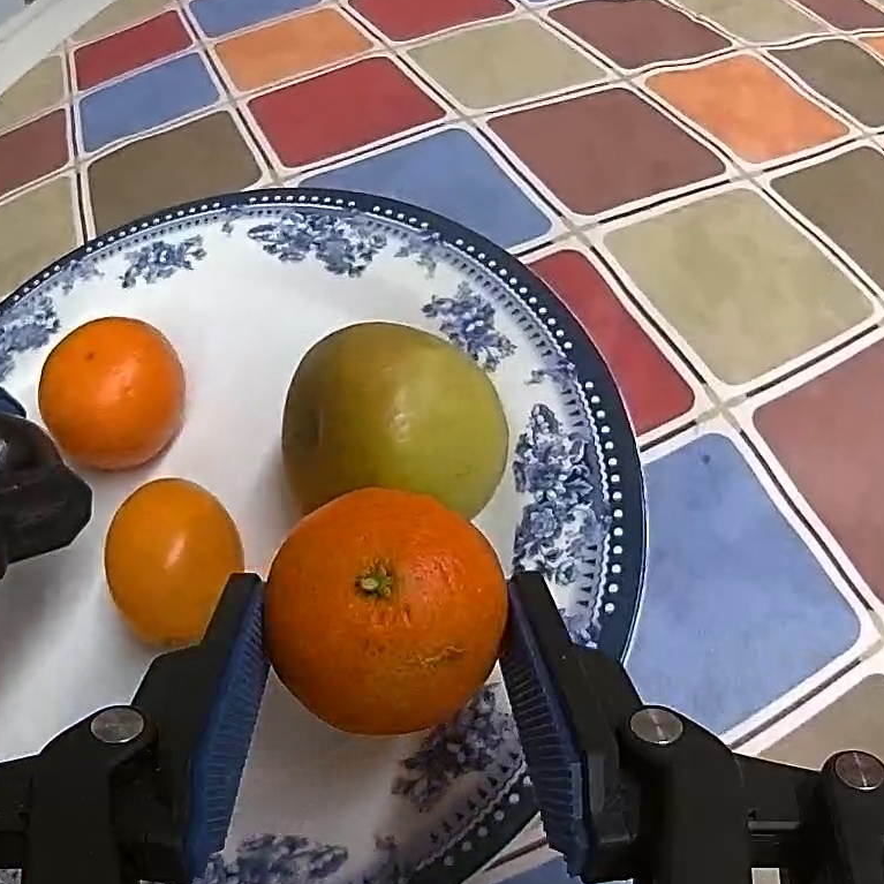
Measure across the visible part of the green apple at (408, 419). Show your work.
Actual span ~ 4.7 cm
Edges: (283, 416), (508, 422)
Span in the image = sqrt((508 - 283)**2 + (422 - 416)**2) = 225 px
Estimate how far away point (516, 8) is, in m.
0.311
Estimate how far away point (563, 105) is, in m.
0.257
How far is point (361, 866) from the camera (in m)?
0.115
